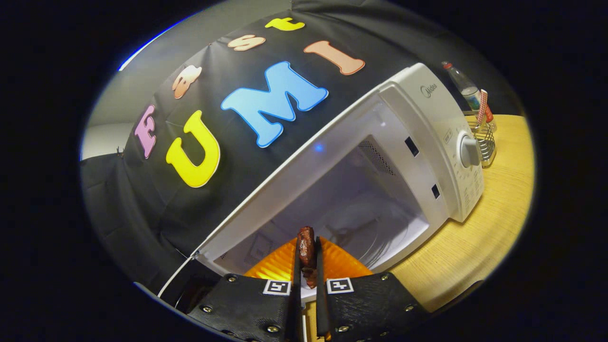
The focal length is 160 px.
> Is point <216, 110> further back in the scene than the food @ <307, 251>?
yes
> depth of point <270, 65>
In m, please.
0.47
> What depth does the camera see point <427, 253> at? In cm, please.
15
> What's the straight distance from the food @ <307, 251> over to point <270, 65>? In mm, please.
728
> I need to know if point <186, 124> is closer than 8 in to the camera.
no
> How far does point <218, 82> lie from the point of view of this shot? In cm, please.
48
